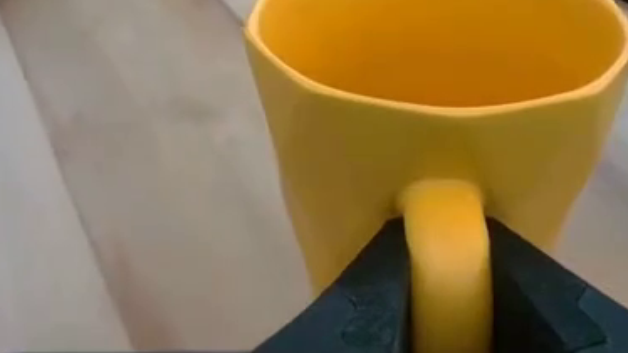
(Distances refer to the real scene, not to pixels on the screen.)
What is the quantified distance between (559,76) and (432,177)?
0.065m

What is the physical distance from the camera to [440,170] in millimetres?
99

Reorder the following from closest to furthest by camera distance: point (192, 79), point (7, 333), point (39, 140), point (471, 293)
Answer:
1. point (471, 293)
2. point (7, 333)
3. point (39, 140)
4. point (192, 79)

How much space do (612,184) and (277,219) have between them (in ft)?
0.661

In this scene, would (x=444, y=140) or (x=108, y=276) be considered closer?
(x=444, y=140)

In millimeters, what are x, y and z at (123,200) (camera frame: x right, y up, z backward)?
(-86, -11, -266)

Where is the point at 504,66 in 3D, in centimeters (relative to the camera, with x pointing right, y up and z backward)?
(5.7, 3.3, -15.5)

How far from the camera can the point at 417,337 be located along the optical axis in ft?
0.273

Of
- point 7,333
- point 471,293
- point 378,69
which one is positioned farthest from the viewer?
point 7,333

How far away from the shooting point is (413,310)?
0.272 ft

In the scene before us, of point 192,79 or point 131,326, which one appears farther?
point 192,79

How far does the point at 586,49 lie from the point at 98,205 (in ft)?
0.716

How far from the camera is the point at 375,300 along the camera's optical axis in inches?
2.78

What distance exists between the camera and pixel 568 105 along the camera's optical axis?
9.4cm

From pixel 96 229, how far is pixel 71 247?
13 millimetres

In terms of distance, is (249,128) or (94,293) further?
(249,128)

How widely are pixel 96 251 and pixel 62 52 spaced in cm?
16.0

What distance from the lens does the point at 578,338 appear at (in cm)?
5.8

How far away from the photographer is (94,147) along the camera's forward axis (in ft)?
0.953

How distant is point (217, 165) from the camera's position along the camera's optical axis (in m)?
0.289

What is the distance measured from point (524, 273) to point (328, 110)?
4.6 centimetres

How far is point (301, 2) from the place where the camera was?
0.148m

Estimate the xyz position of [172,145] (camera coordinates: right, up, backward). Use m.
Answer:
(-0.072, 0.017, -0.297)
